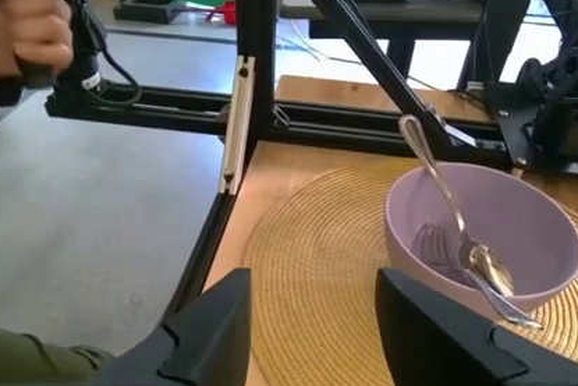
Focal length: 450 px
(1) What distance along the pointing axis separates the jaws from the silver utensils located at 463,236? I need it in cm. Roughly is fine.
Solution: 27 cm
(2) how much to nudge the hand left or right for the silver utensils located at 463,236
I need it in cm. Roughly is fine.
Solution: right: 15 cm
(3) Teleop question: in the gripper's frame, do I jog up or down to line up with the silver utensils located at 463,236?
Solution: down
